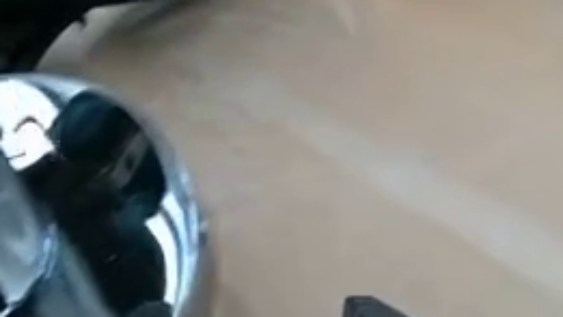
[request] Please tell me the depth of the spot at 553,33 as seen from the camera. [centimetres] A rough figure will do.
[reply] 17
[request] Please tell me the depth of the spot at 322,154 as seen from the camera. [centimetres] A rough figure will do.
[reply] 16
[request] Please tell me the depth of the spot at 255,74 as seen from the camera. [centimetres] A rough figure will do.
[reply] 18
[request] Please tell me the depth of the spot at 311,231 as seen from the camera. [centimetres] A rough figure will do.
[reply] 15
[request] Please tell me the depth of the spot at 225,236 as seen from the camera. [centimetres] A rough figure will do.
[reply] 15
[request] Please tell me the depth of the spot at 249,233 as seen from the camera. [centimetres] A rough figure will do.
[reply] 15
